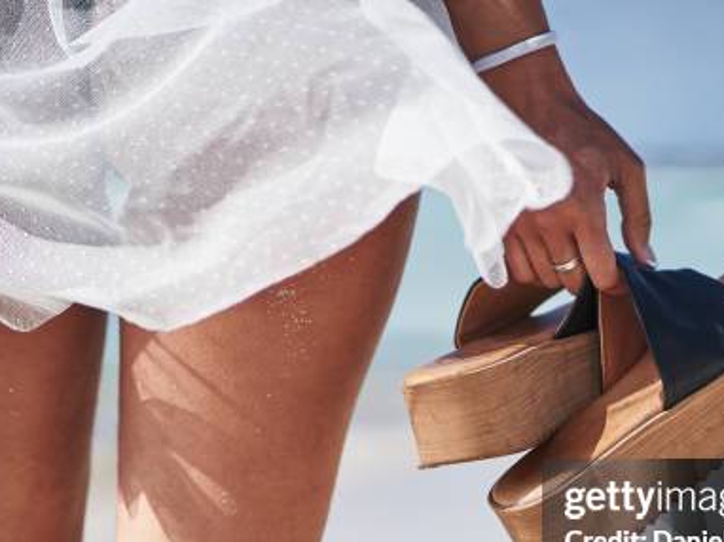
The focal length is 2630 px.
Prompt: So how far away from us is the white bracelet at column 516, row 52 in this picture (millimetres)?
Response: roughly 1599 millimetres

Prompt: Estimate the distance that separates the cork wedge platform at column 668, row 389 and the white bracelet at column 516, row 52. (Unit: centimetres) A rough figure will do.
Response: roughly 24 centimetres

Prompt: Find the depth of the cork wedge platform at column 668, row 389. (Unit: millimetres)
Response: roughly 1669 millimetres

